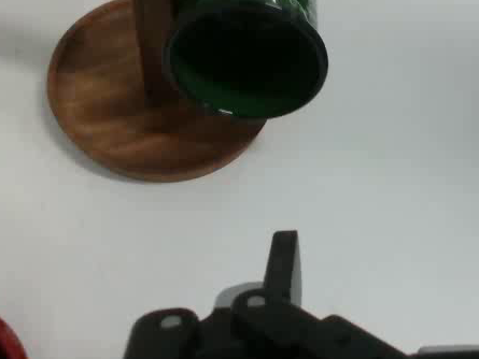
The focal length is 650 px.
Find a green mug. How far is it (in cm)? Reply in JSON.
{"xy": [245, 52], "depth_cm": 42.7}
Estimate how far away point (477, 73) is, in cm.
51.3
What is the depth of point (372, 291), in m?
0.415
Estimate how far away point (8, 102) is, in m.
0.418
